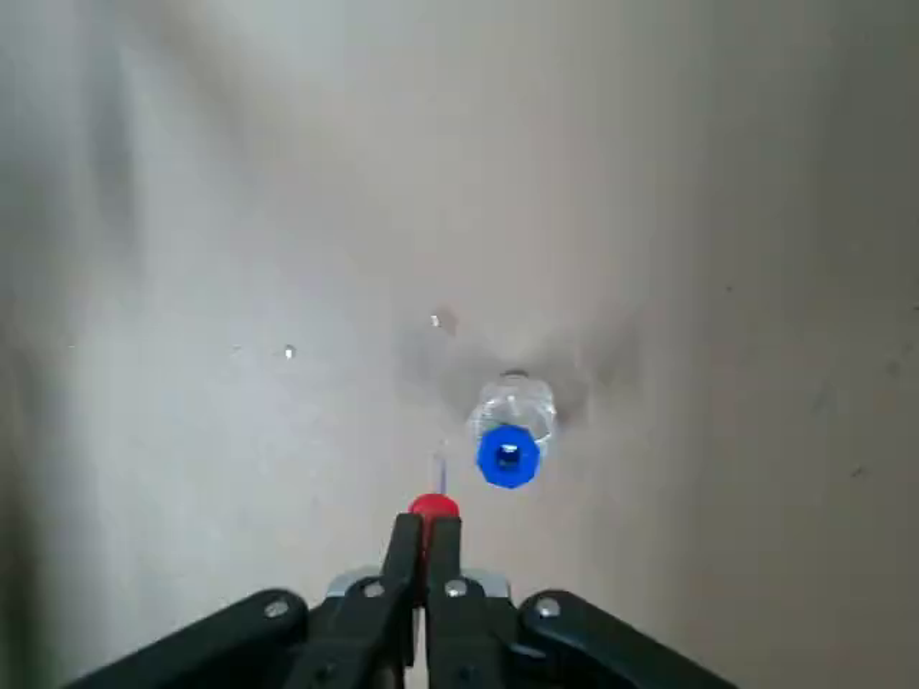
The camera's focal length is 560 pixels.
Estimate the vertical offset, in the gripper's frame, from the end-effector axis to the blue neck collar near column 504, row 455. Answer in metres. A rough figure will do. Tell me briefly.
Go 0.03 m down.

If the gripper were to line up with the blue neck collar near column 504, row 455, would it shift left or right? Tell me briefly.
Right, as far as I can tell.

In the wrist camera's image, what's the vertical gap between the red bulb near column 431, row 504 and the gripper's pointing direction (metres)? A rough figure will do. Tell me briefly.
I'd say 0.01 m up.

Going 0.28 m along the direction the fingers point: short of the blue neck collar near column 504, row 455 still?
No

